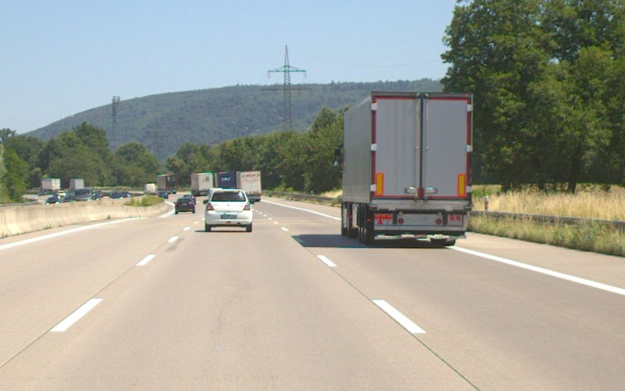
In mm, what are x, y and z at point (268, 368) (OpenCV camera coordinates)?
(-358, 1423, 16444)

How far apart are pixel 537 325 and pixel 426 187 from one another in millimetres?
27982

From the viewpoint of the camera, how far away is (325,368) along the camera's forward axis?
16.5 meters

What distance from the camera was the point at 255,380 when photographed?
15.6 metres

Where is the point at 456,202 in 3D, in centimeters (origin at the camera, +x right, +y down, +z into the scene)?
(361, 17, 4973)

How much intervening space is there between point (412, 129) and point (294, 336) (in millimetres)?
29883

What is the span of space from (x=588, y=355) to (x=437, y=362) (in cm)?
160

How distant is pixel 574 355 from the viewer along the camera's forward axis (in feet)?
59.2

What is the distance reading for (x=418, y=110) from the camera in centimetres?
4969

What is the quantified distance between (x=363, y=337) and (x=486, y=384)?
15.4 feet

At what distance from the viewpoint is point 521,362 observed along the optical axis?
684 inches

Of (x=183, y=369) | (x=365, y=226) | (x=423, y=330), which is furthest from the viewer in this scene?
(x=365, y=226)

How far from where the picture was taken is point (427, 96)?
163 feet

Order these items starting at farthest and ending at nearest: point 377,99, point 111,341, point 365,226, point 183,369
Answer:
point 365,226 → point 377,99 → point 111,341 → point 183,369

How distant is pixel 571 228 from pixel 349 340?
3747 centimetres

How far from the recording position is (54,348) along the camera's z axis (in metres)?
18.3

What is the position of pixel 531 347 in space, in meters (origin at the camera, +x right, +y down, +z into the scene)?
(2.08, 1.43, 18.96)

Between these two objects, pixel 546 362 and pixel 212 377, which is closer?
pixel 212 377

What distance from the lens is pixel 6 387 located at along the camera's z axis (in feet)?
48.9

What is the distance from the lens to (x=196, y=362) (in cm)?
1705

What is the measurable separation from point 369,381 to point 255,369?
50.5 inches

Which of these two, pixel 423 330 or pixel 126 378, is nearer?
pixel 126 378

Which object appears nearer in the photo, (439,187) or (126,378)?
(126,378)
